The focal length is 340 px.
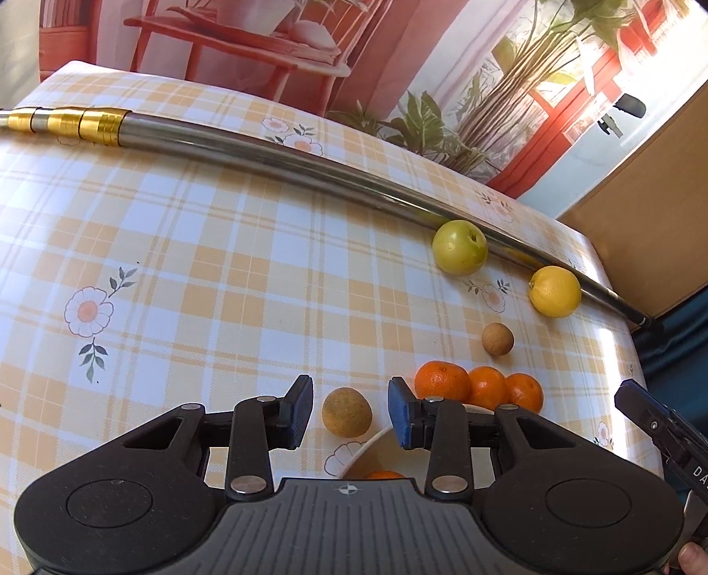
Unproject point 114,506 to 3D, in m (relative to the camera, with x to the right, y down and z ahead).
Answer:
(-0.045, 0.040, 0.042)

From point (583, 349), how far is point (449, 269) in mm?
230

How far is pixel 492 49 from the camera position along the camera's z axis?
48.2 cm

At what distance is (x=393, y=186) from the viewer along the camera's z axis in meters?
0.278

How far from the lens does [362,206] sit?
0.287 meters

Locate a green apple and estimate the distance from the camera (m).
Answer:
(459, 247), 0.266 m

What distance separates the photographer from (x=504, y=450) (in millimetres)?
76

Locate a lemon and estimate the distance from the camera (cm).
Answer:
[554,290], 30.0 cm

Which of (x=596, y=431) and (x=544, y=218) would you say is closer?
(x=596, y=431)

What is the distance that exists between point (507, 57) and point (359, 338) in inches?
24.04

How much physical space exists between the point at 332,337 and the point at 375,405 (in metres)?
0.050

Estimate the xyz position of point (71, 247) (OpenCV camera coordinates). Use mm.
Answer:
(-175, -27, 159)

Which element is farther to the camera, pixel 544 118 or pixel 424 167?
pixel 544 118

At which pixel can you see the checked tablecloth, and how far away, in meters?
(195, 276), 0.191 meters

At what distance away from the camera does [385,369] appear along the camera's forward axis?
8.51 inches

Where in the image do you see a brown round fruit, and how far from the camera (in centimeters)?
(346, 412), 17.0 centimeters

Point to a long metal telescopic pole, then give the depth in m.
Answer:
(282, 161), 0.245 m

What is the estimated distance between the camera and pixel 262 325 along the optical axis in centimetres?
19.5

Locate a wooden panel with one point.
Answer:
(666,231)

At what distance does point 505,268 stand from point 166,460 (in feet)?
1.160

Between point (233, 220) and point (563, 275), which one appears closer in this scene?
point (233, 220)

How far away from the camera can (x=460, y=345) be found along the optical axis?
0.257m

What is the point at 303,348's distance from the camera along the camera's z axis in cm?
19.9
